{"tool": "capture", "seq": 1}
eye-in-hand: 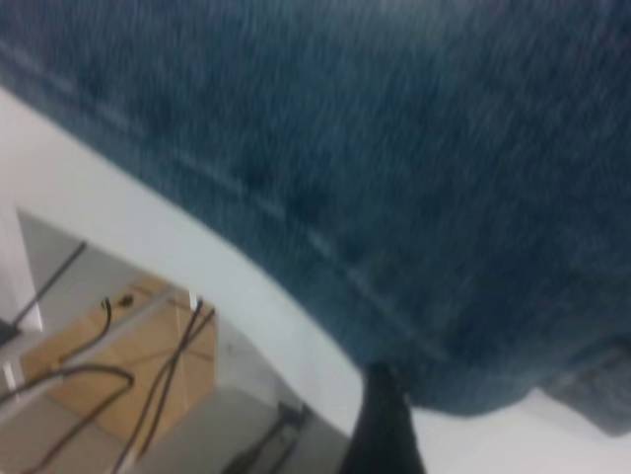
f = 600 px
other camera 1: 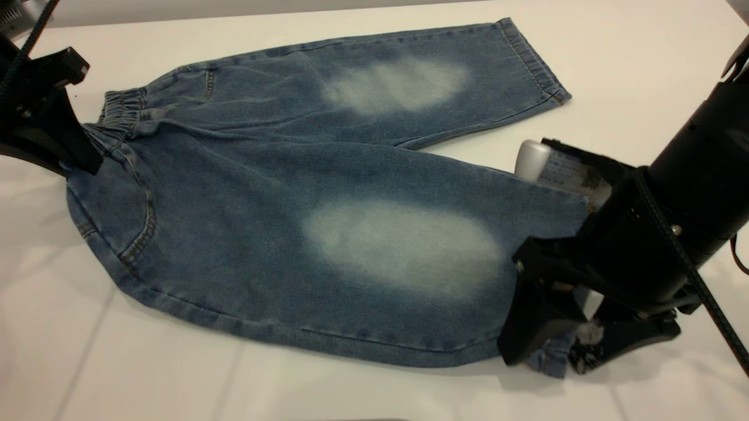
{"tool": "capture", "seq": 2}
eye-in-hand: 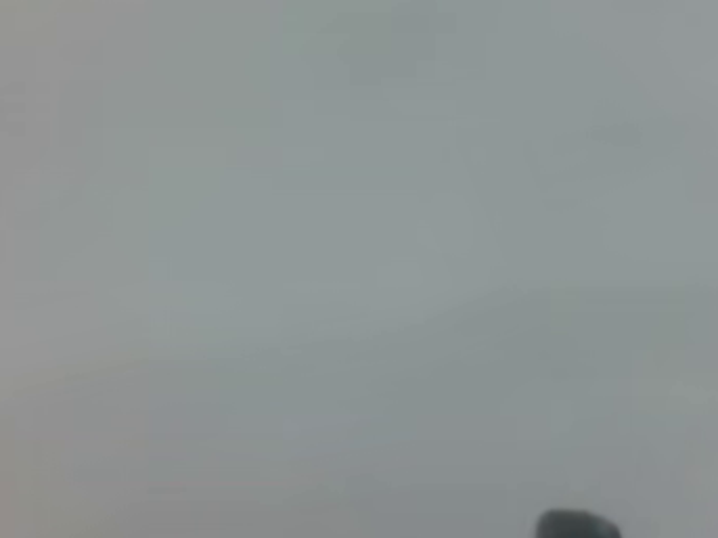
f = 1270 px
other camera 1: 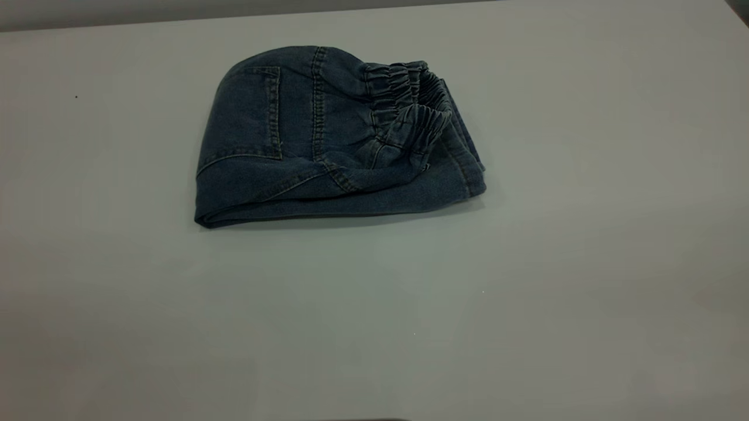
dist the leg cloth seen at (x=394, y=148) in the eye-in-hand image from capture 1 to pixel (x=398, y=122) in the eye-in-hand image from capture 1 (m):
0.005
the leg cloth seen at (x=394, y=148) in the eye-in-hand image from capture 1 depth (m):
0.123
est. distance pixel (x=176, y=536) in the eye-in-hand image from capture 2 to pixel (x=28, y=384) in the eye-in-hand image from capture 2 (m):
0.084
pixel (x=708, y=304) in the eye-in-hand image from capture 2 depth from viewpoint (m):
0.462
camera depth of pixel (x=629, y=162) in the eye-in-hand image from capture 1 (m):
0.106
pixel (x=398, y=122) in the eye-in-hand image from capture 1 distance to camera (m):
0.120
